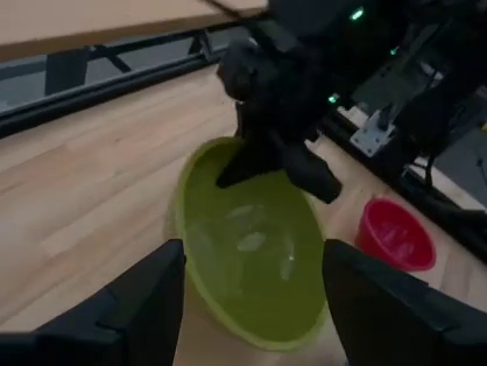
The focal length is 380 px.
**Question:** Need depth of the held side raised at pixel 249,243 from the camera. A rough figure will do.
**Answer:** 16 inches

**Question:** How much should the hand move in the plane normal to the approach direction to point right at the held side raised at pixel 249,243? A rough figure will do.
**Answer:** 1 inch right, then 5 inches down

